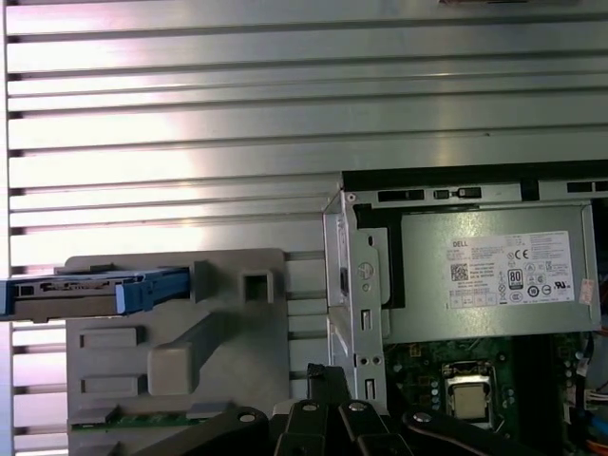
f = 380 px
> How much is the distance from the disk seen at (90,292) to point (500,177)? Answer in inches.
9.8
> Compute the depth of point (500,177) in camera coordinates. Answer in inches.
8.5
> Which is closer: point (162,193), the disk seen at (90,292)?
disk seen at (90,292)
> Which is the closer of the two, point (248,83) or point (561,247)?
point (561,247)
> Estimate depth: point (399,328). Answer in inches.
8.7
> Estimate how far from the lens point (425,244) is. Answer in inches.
8.8
